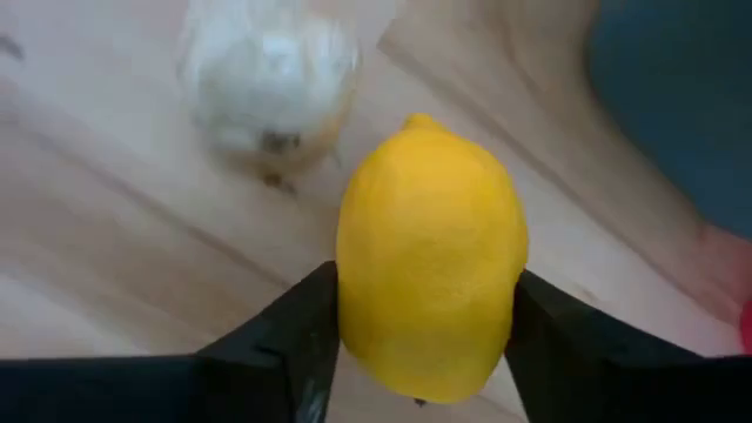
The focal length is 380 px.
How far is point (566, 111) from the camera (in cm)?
14.2
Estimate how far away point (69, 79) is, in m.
0.102
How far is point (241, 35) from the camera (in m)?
0.079
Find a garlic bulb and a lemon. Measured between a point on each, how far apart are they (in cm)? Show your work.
Garlic bulb: pixel (264, 76), depth ~ 8.0 cm
Lemon: pixel (429, 246), depth ~ 8.2 cm
Offset in the image plane ~ 5.0 cm
Depth offset = 8.2 - 8.0 = 0.2 cm
Distance = sqrt(offset in the image plane**2 + depth offset**2) = sqrt(5.0**2 + 0.2**2) = 5.0 cm
